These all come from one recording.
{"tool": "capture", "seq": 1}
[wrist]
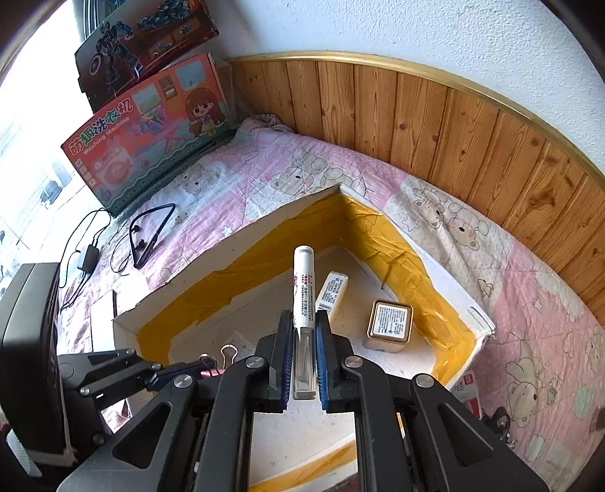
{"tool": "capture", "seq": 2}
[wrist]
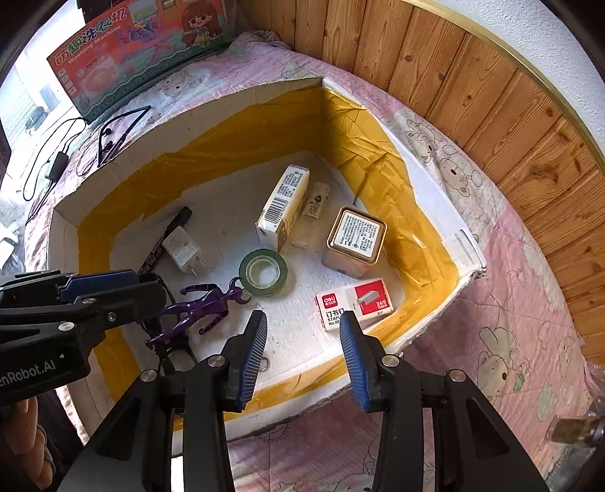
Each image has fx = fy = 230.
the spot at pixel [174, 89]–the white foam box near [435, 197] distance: 530 millimetres.
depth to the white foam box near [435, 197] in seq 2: 143 millimetres.
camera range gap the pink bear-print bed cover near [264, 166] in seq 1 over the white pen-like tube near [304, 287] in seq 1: 354 millimetres.
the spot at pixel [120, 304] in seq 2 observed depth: 82 millimetres.
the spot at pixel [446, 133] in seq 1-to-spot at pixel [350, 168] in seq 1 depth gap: 131 millimetres.
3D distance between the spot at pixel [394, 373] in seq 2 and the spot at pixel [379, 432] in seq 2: 190 millimetres.
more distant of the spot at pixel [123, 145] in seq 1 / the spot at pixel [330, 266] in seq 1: The spot at pixel [123, 145] in seq 1.
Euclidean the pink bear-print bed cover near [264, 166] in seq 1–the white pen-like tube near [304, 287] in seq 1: 423 millimetres.
